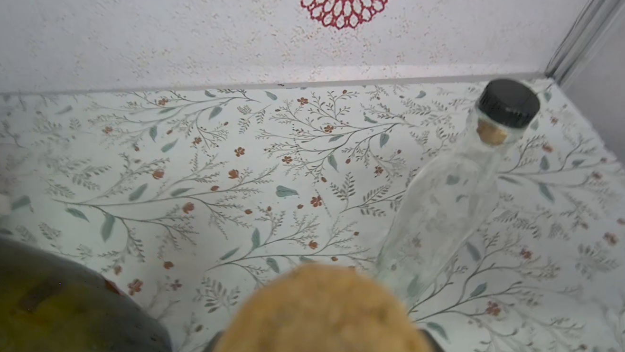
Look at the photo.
Tell me the distance from the viewpoint to the green wine bottle @ (4, 308). [cm] Just the number.
Answer:
15.9
How far laterally do the gripper fingers have to travel to be aligned with the green wine bottle @ (4, 308) (cm)? Just the number. Use signs: + is right.
Answer:
-16.0
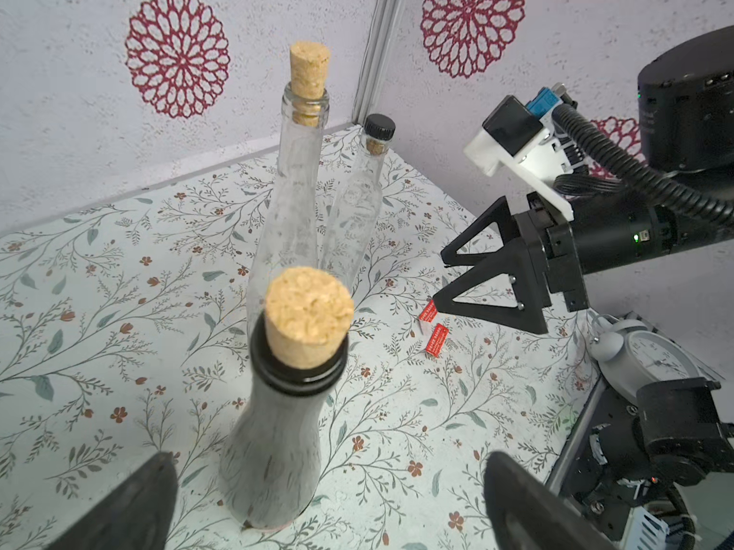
Tell me the distance from the viewpoint to the label @ (439, 335). [cm] Just the number.
Answer:
49.8
How far laterally do the gripper fingers have to travel to be aligned with the label @ (439, 335) (cm)? Just the number. Use signs: + is right.
Answer:
+16.1
